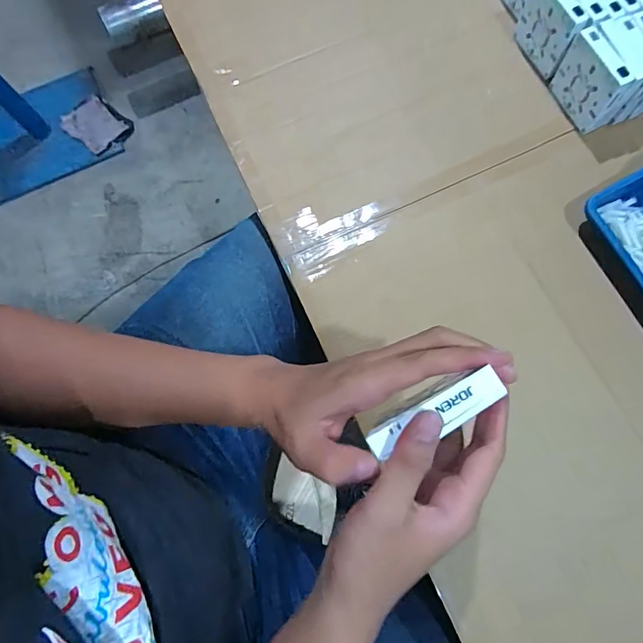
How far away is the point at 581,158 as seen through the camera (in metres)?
0.538

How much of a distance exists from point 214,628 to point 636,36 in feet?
2.379

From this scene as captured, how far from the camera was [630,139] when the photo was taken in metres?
0.539

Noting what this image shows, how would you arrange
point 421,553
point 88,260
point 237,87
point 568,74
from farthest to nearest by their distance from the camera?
point 88,260
point 237,87
point 568,74
point 421,553

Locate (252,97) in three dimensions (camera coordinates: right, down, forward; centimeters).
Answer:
(-9.2, -30.7, 60.0)

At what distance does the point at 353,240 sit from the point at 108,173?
1.237 metres

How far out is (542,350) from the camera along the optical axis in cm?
56.1

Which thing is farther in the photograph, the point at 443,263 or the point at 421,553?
the point at 443,263

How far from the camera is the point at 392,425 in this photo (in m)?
0.257

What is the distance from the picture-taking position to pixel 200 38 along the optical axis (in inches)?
24.72

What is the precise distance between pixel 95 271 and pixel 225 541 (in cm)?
126.6

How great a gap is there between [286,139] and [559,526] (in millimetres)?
581

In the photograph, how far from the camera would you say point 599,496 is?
47.5 centimetres

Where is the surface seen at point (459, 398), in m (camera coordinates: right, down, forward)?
(0.081, 0.045, 0.248)

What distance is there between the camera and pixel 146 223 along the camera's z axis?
141.6cm

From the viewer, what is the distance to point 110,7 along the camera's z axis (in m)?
1.268

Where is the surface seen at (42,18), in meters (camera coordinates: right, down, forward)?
(-1.078, -1.177, 1.753)

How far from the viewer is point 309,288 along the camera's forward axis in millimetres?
535

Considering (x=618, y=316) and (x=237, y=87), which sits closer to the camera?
(x=618, y=316)

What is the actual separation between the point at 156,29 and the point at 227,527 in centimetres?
153.5

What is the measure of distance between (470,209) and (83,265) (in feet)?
4.193

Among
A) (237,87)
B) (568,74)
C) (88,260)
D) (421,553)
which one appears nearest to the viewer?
(421,553)

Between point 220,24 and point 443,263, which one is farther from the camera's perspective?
point 220,24
